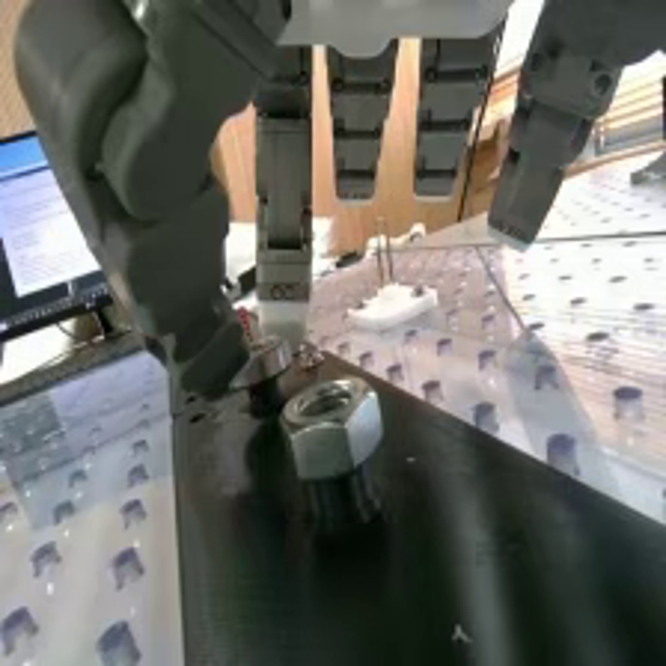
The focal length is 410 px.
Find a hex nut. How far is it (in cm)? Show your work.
Position in the image: (331, 429)
Opposite edges: (323, 385), (346, 474)
Size in pixels = √((346 − 323)² + (474 − 385)²) = 92 px
True size ≈ 1.8 cm
Depth = focal length × true size ÷ size in pixels = 410 × 1.8 ÷ 92 = 8.0 cm
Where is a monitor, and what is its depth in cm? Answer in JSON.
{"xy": [49, 275], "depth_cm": 89.9}
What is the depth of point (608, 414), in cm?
9.6
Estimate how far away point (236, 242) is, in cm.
108.0
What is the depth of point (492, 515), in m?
0.069
